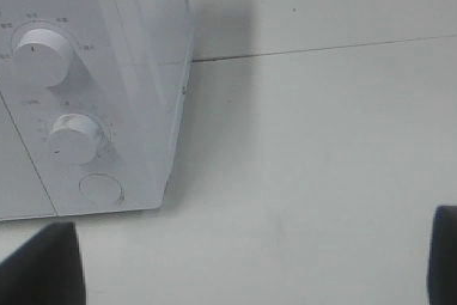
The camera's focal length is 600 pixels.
Prompt: Centring the round button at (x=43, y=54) horizontally in the frame: does it need to travel right or left?
Response: right

Prompt: Are the gripper's fingertips right or left of the white microwave at (x=24, y=18) from this viewpoint?
Response: right

